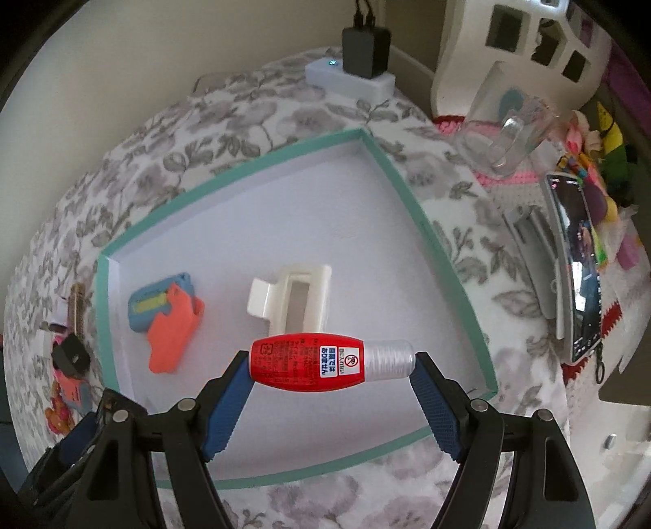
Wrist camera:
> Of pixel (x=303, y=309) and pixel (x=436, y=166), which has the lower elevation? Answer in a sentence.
The one that's lower is pixel (x=436, y=166).
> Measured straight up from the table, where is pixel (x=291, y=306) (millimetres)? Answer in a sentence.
Relative to the table, the height of pixel (x=291, y=306) is 27 mm.
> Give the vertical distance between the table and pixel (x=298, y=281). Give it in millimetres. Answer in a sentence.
Measured up from the table, pixel (x=298, y=281) is at 30 mm.
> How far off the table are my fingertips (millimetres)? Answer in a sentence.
The fingertips are 43 mm off the table.
